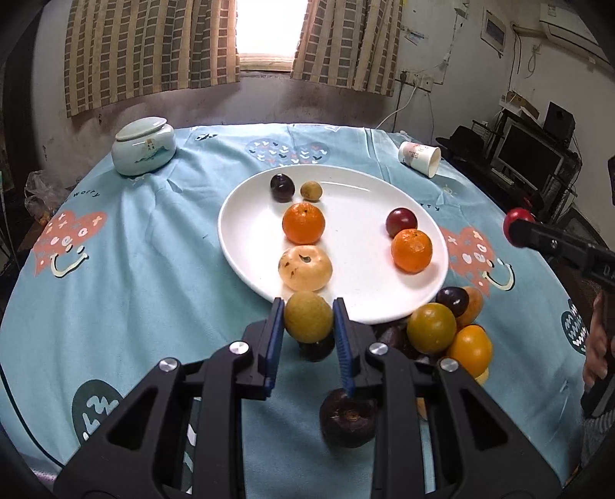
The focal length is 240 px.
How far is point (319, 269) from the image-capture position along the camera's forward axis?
0.193 m

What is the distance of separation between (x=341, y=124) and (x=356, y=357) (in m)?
1.155

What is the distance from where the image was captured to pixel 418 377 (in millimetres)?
65

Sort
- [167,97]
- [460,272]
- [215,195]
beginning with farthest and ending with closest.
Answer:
[167,97], [215,195], [460,272]

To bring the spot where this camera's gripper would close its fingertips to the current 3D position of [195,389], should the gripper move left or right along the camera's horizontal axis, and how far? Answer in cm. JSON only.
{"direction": "left", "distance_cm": 3.8}

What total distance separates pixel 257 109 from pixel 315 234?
36.03 inches

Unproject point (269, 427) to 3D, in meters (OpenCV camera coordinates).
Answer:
(-0.026, 0.127, 0.125)

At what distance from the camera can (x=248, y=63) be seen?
0.749 metres

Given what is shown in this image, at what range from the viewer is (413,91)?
0.950 m

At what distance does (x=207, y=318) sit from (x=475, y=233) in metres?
0.397

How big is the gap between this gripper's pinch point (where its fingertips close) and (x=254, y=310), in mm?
80

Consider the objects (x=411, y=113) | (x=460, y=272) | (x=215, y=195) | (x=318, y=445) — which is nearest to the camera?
(x=318, y=445)

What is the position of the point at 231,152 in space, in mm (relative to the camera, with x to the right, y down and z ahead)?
(-141, -169, 401)

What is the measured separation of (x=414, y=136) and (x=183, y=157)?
1189 mm

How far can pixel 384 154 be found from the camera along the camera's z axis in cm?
50.8

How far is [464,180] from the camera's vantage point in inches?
17.49

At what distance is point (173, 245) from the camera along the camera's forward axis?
231 millimetres

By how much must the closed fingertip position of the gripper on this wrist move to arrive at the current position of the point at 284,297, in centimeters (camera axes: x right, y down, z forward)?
(-1.9, 1.0, 6.0)

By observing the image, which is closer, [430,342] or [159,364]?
[159,364]

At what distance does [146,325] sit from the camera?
0.527 ft

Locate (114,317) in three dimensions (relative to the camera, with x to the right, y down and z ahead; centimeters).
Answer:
(-17.8, 6.9, 15.6)

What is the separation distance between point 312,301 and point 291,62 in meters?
1.049

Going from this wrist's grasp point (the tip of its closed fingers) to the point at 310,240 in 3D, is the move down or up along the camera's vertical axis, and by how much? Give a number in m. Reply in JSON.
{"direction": "up", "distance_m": 0.038}

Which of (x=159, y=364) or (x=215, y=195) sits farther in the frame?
(x=215, y=195)

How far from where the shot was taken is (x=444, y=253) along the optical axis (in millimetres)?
226

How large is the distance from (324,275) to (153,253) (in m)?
0.182

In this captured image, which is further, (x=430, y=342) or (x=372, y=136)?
(x=372, y=136)
